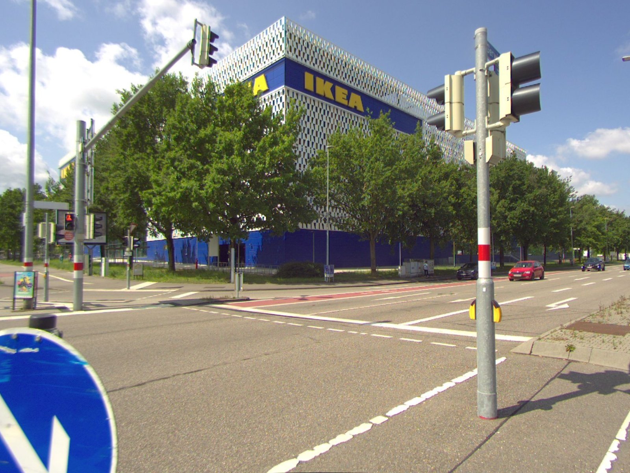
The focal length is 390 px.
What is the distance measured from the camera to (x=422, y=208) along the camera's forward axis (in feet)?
123

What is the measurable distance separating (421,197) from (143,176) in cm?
2587

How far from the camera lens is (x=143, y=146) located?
121ft

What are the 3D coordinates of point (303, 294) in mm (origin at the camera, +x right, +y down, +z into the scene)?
(-517, 2493, 17395)

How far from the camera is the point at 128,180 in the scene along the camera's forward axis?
32.8 m

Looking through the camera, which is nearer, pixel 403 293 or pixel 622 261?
pixel 403 293

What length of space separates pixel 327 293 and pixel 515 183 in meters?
51.0

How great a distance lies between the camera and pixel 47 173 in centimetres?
5219

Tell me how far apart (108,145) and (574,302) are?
43299mm

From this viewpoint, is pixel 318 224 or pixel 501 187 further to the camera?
pixel 501 187

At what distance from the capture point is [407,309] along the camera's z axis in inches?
448

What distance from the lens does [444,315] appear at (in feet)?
32.6

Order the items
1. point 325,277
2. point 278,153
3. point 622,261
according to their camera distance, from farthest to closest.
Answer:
1. point 622,261
2. point 325,277
3. point 278,153

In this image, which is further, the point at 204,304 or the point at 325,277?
the point at 325,277

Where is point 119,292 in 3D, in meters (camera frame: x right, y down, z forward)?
(-9.18, 2.54, 18.42)

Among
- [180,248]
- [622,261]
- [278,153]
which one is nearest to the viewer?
[278,153]

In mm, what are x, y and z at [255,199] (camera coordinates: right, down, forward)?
(-4220, -2541, 27907)

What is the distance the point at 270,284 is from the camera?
958 inches

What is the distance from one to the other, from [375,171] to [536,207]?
2969 cm

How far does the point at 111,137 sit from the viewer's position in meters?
44.7

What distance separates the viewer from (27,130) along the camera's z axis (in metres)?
13.6

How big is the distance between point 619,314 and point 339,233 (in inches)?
1747

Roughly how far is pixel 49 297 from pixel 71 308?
402cm
